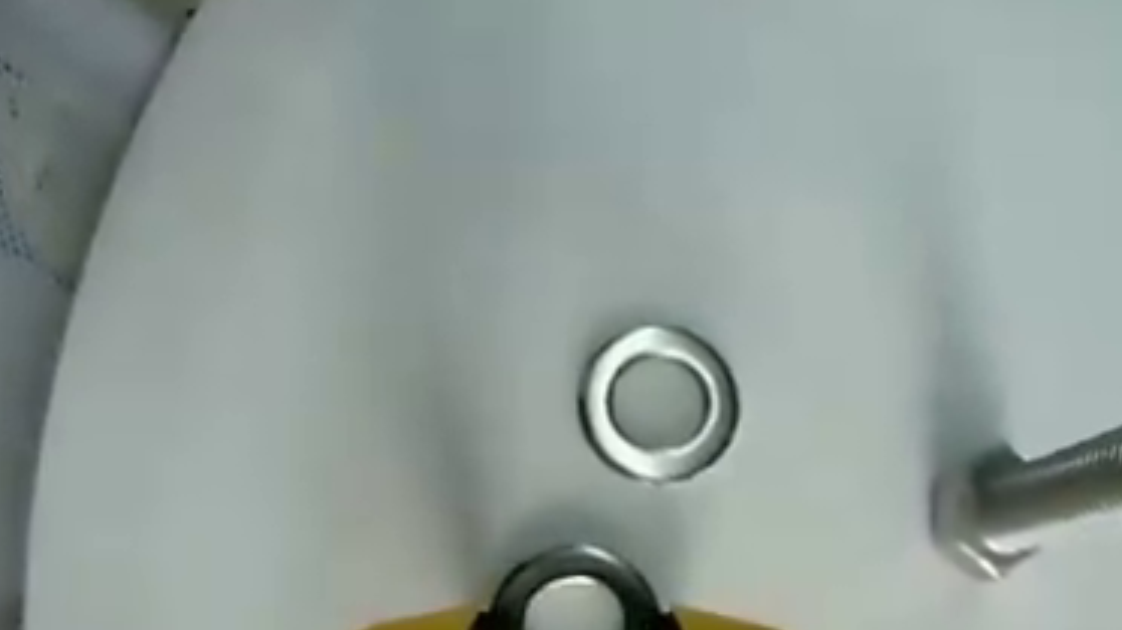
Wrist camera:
Edge to edge, the small washer at pixel <668, 345> spans 0.035 m.
From the viewpoint of this photo, the large bolt at pixel <1002, 504> is 0.109 m away.
